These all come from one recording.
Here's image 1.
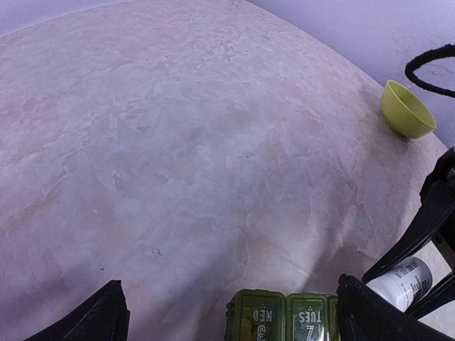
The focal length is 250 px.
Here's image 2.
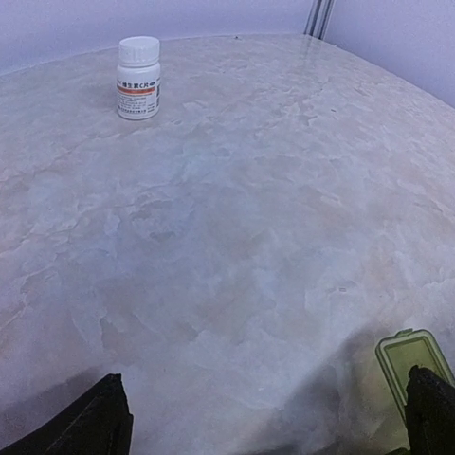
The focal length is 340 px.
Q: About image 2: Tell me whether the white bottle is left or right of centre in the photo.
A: Left.
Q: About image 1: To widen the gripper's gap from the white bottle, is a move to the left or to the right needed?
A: Left.
